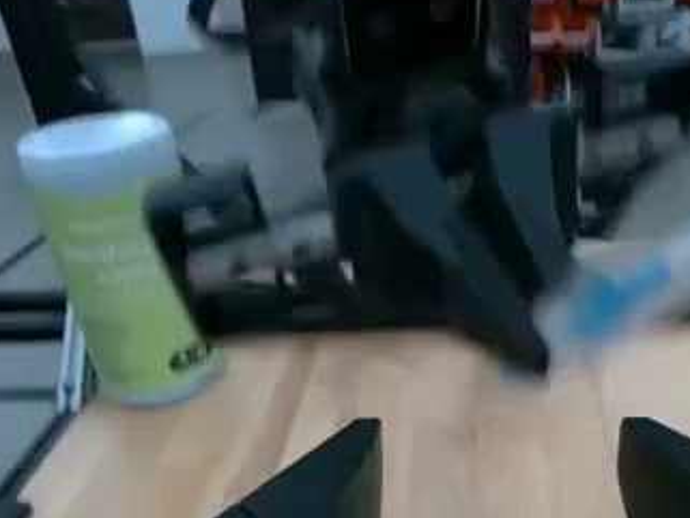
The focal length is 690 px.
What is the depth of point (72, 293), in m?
0.517
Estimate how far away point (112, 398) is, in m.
0.567
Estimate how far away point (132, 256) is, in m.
0.495
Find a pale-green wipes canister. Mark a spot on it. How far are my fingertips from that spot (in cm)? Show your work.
Where the fingertips would meet: pixel (500, 442), depth ~ 10.9 cm
Pale-green wipes canister: pixel (97, 157), depth ~ 46.0 cm
Forward = object depth - fingertip depth = 46.0 - 10.9 = 35.1 cm
Right of the fingertips ~ -23.5 cm
Down from the fingertips ~ -13.0 cm
Distance = sqrt(forward**2 + right**2 + down**2) = sqrt(35.1**2 + (-23.5)**2 + (-13.0)**2) = 44.2 cm
